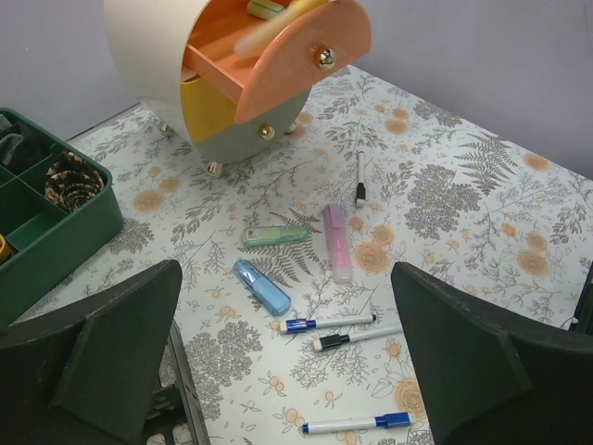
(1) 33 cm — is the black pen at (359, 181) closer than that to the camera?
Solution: No.
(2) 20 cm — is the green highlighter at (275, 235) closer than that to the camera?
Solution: No.
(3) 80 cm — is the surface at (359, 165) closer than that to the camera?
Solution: Yes.
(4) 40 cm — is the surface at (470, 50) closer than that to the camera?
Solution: No.
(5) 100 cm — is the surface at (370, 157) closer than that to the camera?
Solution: Yes.
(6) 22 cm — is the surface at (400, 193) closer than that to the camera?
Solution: No.
